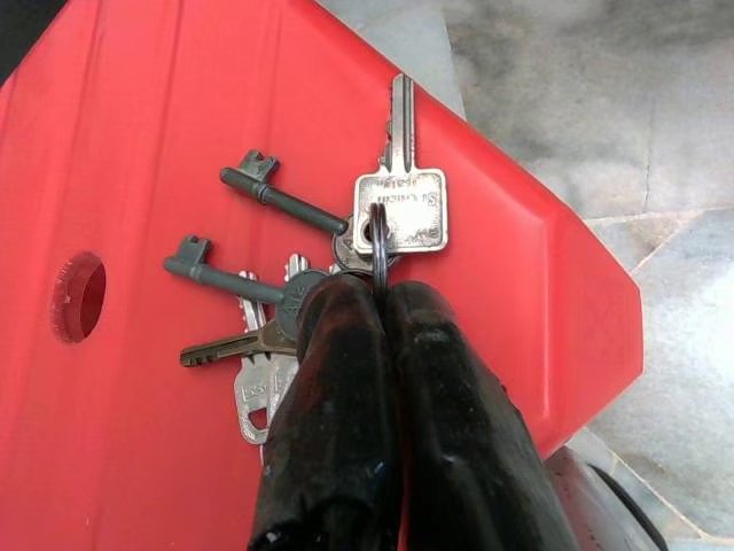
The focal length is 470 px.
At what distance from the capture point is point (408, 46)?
0.663 metres

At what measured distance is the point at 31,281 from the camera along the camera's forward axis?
192 millimetres

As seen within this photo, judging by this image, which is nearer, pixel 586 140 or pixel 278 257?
pixel 278 257

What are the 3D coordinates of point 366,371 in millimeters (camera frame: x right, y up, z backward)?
(0, -14, -61)

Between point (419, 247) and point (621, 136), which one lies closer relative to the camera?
point (419, 247)

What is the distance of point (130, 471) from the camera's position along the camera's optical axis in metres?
0.145

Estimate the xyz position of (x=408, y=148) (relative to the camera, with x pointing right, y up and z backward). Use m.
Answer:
(0.011, 0.030, -0.120)

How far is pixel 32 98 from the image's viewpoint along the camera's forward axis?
215mm

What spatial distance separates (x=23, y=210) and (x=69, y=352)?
7.5 centimetres

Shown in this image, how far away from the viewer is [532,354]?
10.2cm

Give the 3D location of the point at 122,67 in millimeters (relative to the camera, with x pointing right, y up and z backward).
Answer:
(-99, 81, -191)

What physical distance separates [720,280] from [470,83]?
1.203 ft

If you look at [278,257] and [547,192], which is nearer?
[547,192]

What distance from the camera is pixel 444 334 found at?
6.9cm

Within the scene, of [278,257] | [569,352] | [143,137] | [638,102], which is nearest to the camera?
[569,352]

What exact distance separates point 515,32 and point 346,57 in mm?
552

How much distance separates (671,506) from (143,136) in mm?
545

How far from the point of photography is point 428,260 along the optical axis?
0.382 feet

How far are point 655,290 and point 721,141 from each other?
17.0cm

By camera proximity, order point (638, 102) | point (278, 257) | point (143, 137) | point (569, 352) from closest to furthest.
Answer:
point (569, 352) → point (278, 257) → point (143, 137) → point (638, 102)

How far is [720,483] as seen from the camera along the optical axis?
435mm

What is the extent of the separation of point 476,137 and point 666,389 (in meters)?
0.469

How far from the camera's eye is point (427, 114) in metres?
0.126
